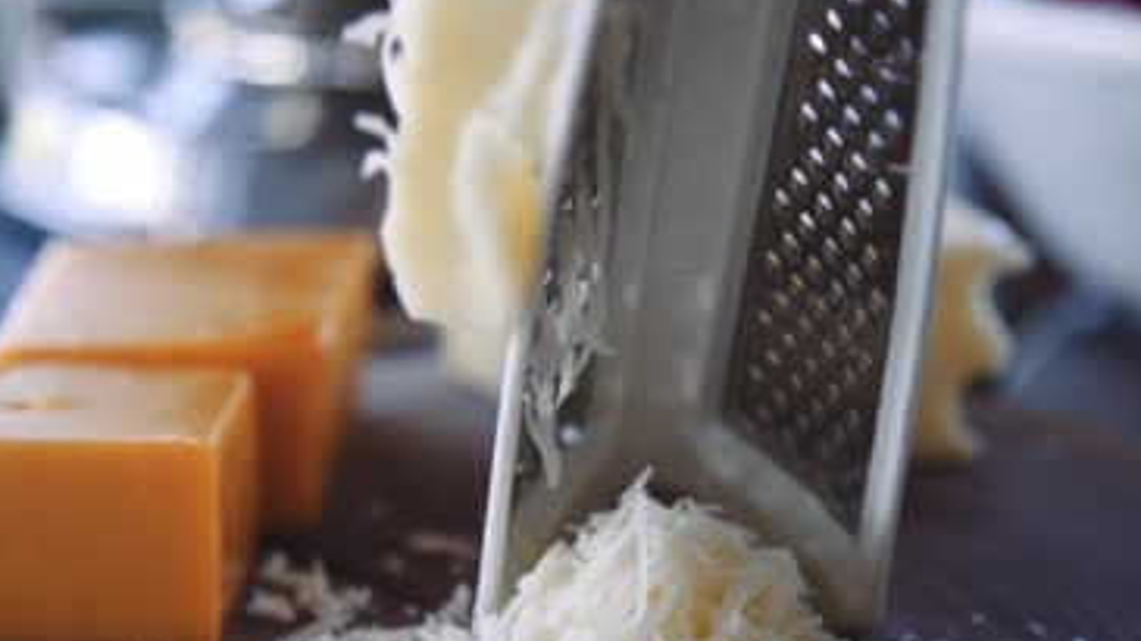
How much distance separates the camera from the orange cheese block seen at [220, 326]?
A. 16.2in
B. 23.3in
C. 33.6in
B. 23.3in
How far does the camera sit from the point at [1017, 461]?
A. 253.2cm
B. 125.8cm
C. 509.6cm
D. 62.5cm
D. 62.5cm
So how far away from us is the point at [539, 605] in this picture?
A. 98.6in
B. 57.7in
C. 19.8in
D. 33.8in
C. 19.8in
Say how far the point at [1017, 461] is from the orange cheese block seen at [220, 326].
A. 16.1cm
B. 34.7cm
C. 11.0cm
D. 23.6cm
A. 16.1cm
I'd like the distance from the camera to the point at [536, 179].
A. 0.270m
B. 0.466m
B. 0.466m
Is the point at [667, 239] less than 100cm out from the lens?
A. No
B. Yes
B. Yes
